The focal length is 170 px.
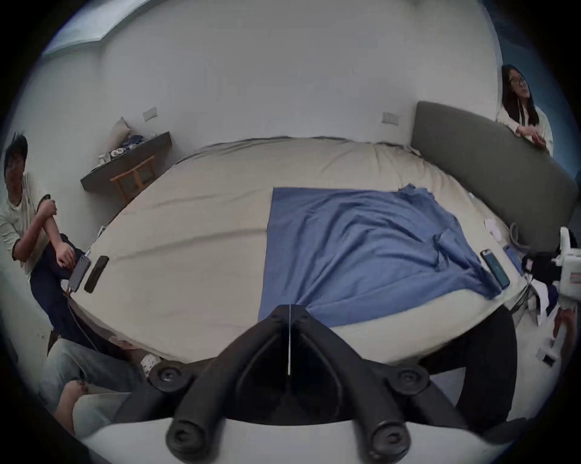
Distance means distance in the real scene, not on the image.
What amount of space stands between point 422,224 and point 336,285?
360 mm

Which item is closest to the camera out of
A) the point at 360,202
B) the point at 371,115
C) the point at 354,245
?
the point at 354,245

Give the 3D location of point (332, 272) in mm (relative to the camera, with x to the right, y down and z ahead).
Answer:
(83, 79, 332)

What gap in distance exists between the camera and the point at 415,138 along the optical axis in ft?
3.703

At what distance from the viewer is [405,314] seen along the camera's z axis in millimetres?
252

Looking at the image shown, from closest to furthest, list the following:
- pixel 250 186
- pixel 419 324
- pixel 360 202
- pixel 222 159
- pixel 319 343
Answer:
pixel 319 343
pixel 419 324
pixel 360 202
pixel 250 186
pixel 222 159

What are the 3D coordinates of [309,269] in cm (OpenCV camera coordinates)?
(3.8, 7.5, 34.1)

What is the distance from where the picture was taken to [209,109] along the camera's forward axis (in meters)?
1.093

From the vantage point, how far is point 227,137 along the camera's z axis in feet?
4.197

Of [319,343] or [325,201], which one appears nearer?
[319,343]

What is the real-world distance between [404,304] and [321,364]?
0.984 ft

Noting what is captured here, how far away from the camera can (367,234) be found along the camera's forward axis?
40.1cm

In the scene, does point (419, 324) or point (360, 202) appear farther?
point (360, 202)

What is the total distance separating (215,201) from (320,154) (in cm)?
66.9

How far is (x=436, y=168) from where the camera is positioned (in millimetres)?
891

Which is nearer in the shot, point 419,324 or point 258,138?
point 419,324

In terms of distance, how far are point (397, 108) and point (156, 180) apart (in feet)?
6.316

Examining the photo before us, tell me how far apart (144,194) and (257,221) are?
73.8 centimetres

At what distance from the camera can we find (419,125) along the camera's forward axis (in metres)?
1.028

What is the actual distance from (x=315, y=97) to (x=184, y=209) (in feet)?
4.113

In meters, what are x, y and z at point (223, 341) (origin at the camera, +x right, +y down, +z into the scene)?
(-0.112, 0.181, 0.235)

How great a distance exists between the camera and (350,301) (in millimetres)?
283

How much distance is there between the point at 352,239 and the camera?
387mm
